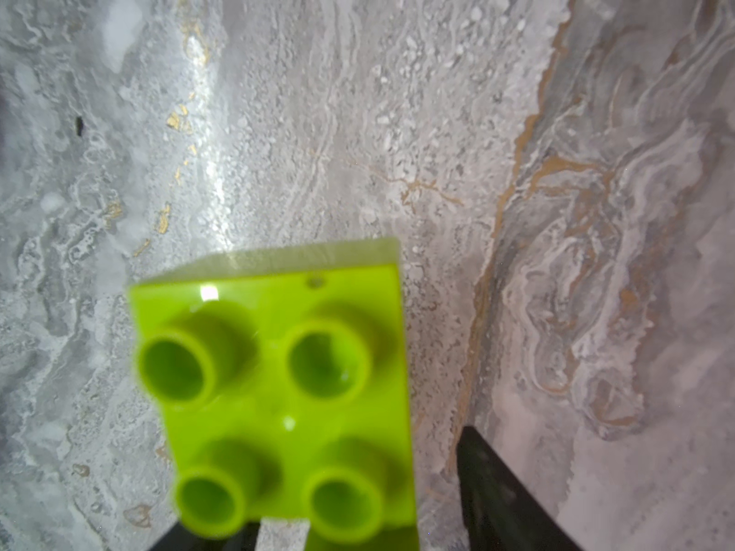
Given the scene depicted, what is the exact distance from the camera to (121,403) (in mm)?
136

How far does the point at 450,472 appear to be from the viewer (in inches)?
5.14

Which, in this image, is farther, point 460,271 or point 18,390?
point 18,390

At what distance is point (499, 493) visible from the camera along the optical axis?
0.073m

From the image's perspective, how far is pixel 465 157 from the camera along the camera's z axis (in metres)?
0.101

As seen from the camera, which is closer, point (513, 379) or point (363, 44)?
point (363, 44)

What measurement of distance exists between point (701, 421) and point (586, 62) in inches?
4.92

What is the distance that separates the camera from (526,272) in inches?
4.28

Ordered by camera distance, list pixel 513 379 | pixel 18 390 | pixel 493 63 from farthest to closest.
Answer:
pixel 18 390 → pixel 513 379 → pixel 493 63

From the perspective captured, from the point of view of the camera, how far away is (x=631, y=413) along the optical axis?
0.118 metres

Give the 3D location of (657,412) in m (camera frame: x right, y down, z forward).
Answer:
(0.106, 0.047, 0.117)

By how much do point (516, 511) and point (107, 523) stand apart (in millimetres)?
196

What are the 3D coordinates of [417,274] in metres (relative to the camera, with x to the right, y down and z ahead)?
(0.018, 0.000, 0.112)

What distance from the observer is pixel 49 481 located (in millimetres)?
150

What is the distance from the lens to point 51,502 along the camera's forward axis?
0.503 feet

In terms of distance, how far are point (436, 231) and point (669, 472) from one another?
12.6 centimetres

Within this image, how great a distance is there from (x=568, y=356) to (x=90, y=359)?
19.4 cm

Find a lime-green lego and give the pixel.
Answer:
(280,390)
